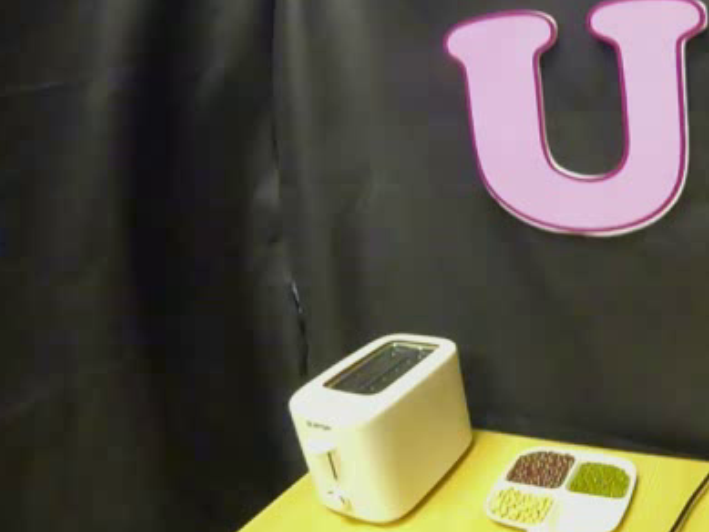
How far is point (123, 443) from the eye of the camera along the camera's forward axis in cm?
68.9

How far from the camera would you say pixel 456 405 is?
0.637 meters

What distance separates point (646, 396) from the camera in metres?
0.551

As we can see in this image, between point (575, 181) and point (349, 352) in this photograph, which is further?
point (349, 352)

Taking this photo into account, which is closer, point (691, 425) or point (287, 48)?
point (691, 425)

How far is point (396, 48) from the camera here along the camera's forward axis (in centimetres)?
66.5

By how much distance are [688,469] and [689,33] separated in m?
0.520

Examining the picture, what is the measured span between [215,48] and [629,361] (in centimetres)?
72.1

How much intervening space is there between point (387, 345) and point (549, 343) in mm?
194

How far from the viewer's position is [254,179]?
844 millimetres

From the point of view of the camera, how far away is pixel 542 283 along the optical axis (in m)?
0.600

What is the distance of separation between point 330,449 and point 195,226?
415mm

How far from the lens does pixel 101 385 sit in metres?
0.677

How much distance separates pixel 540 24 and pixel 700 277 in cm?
33.7

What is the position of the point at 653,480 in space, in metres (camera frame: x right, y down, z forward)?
(0.306, 0.260, 0.517)

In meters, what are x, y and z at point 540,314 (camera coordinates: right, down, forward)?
(0.202, 0.059, 0.610)

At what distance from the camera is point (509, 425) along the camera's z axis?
67.7 centimetres

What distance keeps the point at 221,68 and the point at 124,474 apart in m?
0.615

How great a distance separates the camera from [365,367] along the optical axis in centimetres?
63.6

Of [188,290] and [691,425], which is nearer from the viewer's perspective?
[691,425]

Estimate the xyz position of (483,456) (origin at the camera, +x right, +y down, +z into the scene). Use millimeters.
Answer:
(144, 255, 640)
